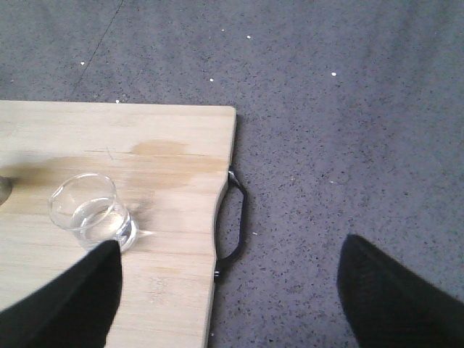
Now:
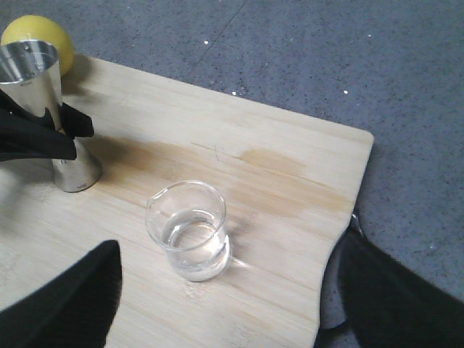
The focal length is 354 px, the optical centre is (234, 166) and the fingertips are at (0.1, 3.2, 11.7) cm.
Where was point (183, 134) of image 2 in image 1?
[76, 145]
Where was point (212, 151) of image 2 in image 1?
[106, 152]
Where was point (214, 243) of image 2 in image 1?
[119, 222]
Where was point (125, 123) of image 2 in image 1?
[19, 150]
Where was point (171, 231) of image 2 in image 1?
[80, 224]
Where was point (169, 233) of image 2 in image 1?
[77, 224]
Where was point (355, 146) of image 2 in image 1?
[222, 119]
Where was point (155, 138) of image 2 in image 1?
[51, 155]
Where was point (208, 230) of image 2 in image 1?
[113, 215]
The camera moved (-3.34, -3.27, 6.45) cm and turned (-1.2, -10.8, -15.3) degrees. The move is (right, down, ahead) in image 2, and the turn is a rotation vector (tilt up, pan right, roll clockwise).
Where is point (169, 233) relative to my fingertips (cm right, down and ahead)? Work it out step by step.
Match in image 1: (77, 224)
Lens distortion: small
With the camera's turn undone = (77, 224) rotated by (1.2, 10.8, 15.3) degrees = (143, 181)
Disparity in y = 181 − 233 = -52 px
Pixels from centre = 181 − 166 = 15 px
Depth = (focal length × move down − pixels from centre × move ahead) / disparity = (354 × (-3.27) − 15 × 6.45) / (-52) = (-1157.58 − 96.75) / (-52) = -1254.33 / (-52) = 24.1 cm
Right of the camera = (x − centre x) × depth / focal length = (169 − 234) × 24.1 / 354 = -4.4 cm
Down from the camera = (y − centre y) × depth / focal length = (233 − 166) × 24.1 / 354 = 4.6 cm
Offset = (right, down, depth) − fingertips = (-4.4, 4.6, 24.1) − (0.1, 3.2, 11.7) = (-4.5, 1.4, 12.4) cm
Between the fingers? no
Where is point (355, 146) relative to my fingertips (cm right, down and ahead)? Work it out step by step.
Match in image 1: (222, 119)
Lens distortion: small
With the camera's turn undone = (222, 119) rotated by (1.2, 10.8, 15.3) degrees = (303, 118)
Disparity in x = 303 − 355 = -52 px
Pixels from centre = 303 − 234 = 69 px
Depth = (focal length × move right − pixels from centre × move ahead) / disparity = (354 × (-3.34) − 69 × 6.45) / (-52) = (-1182.36 − 445.05) / (-52) = -1627.41 / (-52) = 31.3 cm
Right of the camera = (x − centre x) × depth / focal length = (355 − 234) × 31.3 / 354 = 10.7 cm
Down from the camera = (y − centre y) × depth / focal length = (146 − 166) × 31.3 / 354 = -1.8 cm
Offset = (right, down, depth) − fingertips = (10.7, -1.8, 31.3) − (0.1, 3.2, 11.7) = (10.6, -5.0, 19.6) cm
Between the fingers? no
